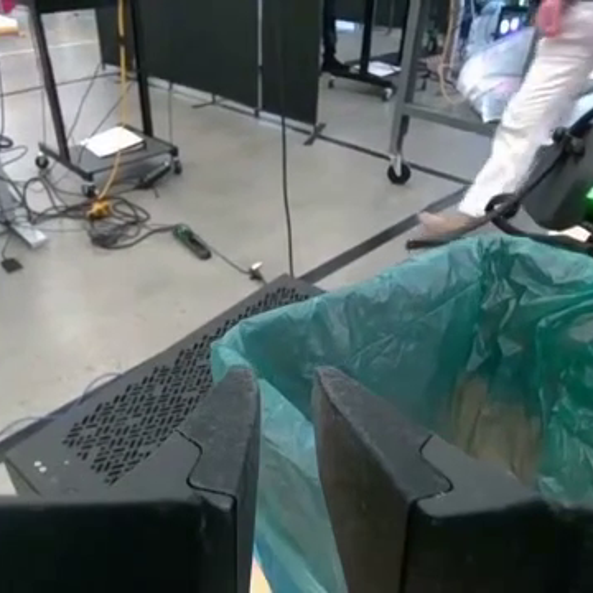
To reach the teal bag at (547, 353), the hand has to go right.
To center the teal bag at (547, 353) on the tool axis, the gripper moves 142 mm right and 60 mm down.
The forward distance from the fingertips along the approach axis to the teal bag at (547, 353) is 145 mm.
